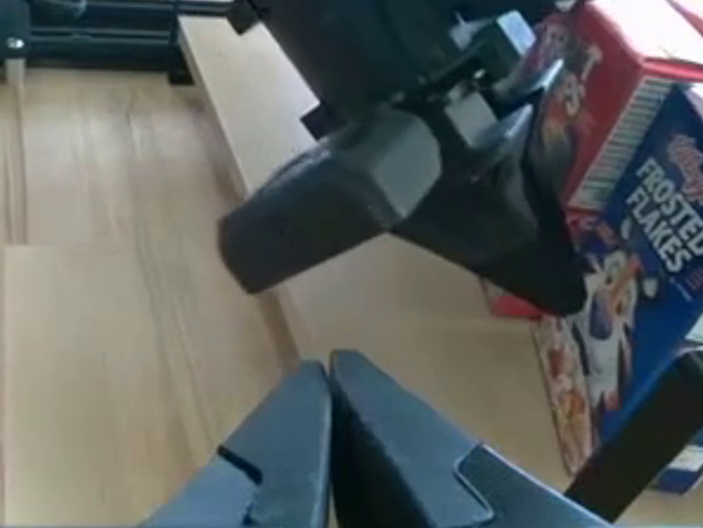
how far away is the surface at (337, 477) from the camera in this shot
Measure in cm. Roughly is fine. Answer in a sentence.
The camera is 9 centimeters from the surface at (337, 477).

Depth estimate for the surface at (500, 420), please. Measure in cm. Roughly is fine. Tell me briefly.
About 29 centimeters.

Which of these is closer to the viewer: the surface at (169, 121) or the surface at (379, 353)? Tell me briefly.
Closer: the surface at (379, 353)

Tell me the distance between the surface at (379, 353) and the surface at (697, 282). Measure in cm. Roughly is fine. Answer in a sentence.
It's about 12 centimeters.

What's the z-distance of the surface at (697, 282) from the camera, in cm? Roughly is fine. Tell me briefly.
Estimated at 24 centimeters.

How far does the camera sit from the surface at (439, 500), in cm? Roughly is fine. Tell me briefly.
7 centimeters or so.

